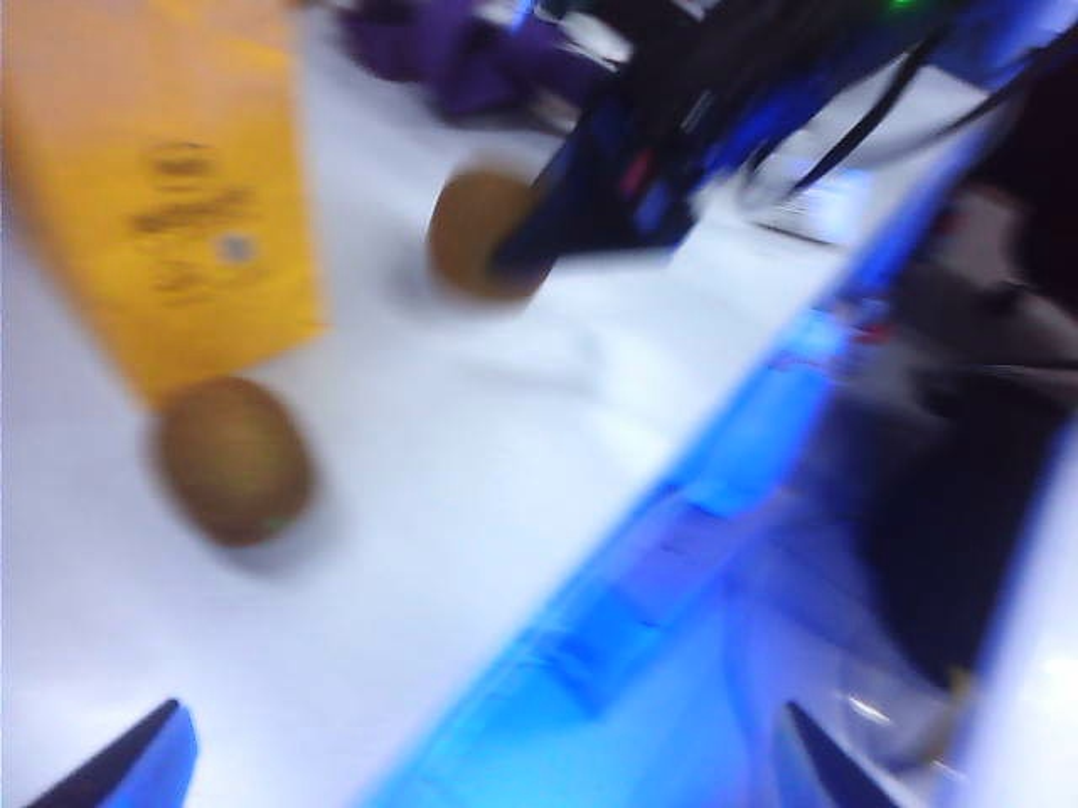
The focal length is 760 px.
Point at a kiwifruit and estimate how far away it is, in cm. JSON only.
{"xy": [233, 458], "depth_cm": 29.3}
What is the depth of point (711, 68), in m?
0.279
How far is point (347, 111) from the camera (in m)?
0.509
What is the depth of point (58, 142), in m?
0.246
